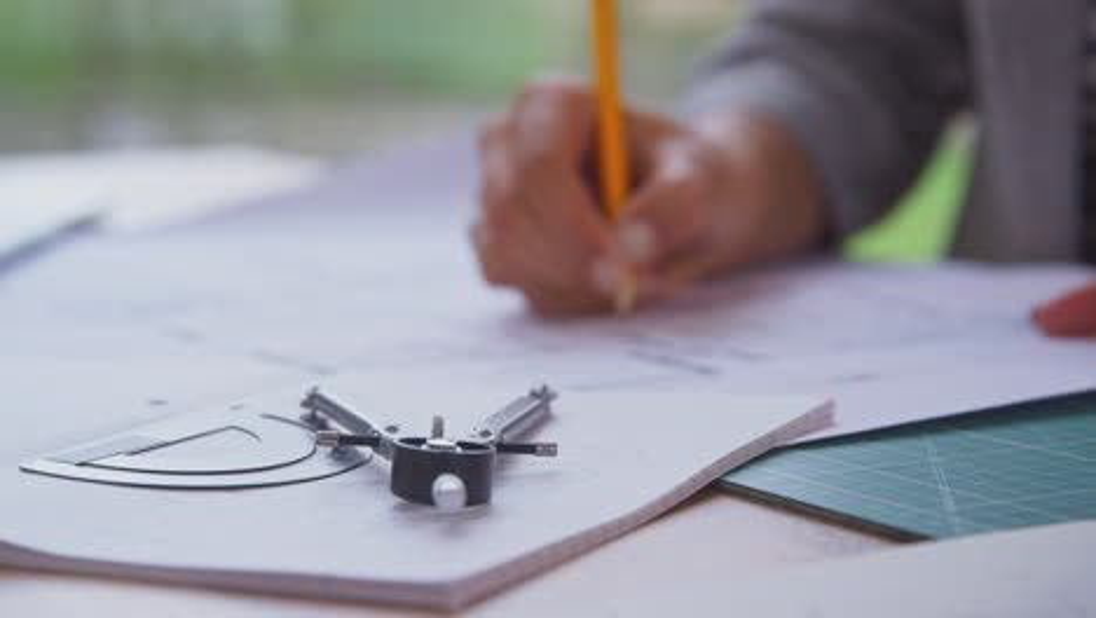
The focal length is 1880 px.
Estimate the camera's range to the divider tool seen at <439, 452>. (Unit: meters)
The camera is 0.507 m from the divider tool seen at <439, 452>.

